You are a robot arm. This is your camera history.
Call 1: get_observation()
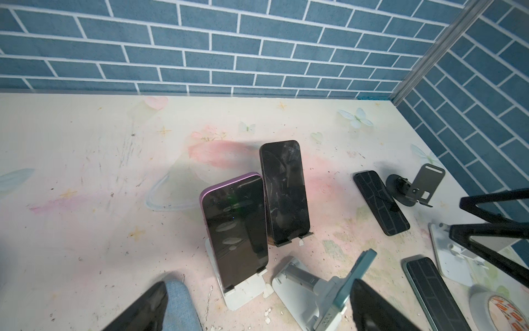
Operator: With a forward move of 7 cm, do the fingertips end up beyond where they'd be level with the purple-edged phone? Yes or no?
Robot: No.
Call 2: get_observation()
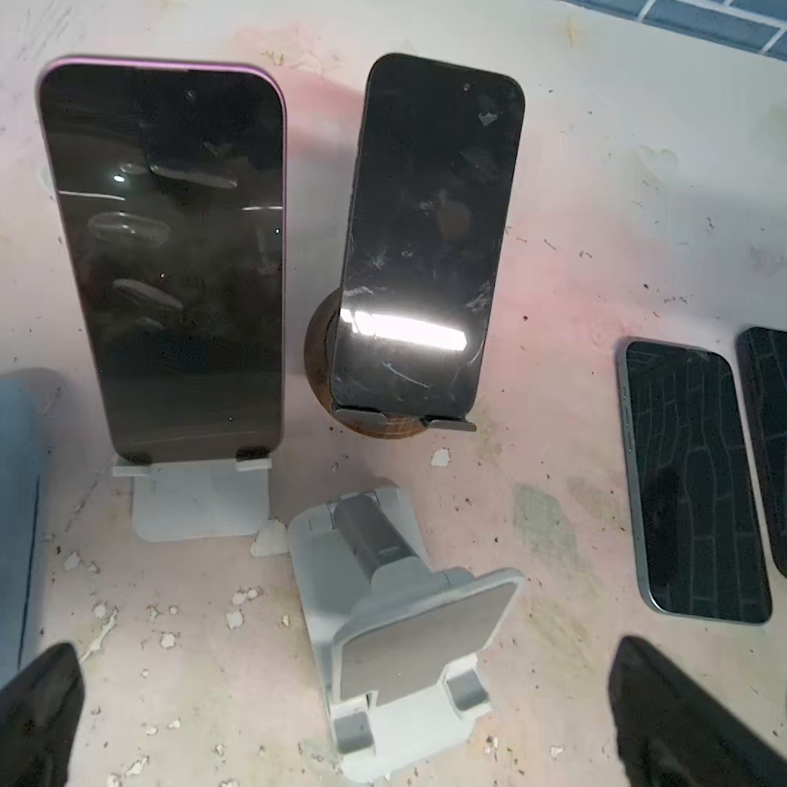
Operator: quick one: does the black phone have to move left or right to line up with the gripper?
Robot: left
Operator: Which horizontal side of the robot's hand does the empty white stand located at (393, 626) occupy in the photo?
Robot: right
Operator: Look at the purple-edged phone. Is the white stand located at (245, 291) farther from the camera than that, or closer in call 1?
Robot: farther
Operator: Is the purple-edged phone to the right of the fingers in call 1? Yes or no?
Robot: No.
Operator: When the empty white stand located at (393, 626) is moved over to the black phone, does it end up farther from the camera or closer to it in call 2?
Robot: farther
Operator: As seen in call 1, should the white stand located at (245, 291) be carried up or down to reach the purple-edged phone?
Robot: up
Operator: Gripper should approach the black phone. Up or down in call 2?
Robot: up
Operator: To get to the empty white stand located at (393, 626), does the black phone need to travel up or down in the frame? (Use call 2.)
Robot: down
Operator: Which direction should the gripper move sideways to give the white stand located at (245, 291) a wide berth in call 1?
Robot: right
